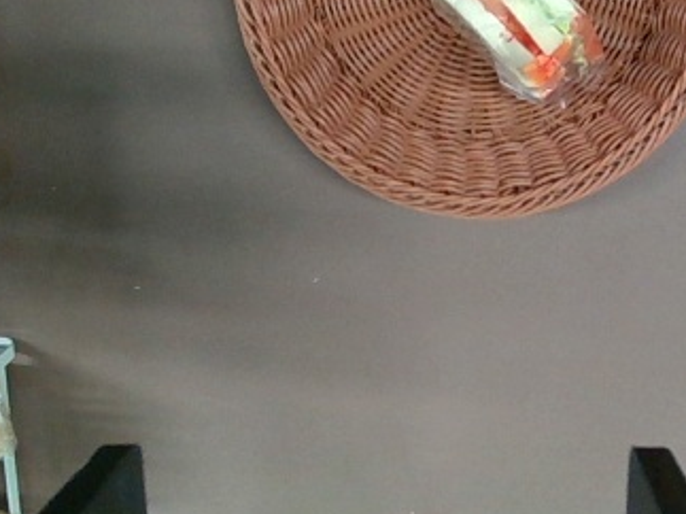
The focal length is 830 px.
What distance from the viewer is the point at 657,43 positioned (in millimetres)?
485

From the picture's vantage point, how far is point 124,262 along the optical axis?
640 mm

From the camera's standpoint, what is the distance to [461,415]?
638 mm

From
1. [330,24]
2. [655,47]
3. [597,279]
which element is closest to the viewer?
[655,47]

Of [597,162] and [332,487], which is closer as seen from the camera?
[597,162]

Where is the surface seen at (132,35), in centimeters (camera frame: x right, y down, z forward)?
(-14.1, -15.1, 57.2)

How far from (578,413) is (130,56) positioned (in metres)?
0.415

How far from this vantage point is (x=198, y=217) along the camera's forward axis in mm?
615

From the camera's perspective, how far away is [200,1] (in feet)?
1.817

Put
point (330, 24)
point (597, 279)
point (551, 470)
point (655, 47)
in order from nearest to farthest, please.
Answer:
point (655, 47), point (330, 24), point (597, 279), point (551, 470)

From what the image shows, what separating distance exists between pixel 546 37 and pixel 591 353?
28.1 cm

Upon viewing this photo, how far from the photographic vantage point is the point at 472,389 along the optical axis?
62.8 centimetres

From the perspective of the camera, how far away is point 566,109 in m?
0.521

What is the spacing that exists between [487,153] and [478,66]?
5.7 centimetres

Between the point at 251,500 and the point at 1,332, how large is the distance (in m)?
0.237

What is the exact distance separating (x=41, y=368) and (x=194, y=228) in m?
0.180

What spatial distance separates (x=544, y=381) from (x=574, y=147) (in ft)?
0.635

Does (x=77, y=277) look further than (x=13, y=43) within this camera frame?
Yes

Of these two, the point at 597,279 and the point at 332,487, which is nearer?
the point at 597,279

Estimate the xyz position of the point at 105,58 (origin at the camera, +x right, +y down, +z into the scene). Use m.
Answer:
(-0.161, -0.137, 0.581)

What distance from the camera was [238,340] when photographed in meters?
0.648

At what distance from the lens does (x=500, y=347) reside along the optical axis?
611 mm

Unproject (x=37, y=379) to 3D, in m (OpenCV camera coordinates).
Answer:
(-0.237, 0.094, 0.692)
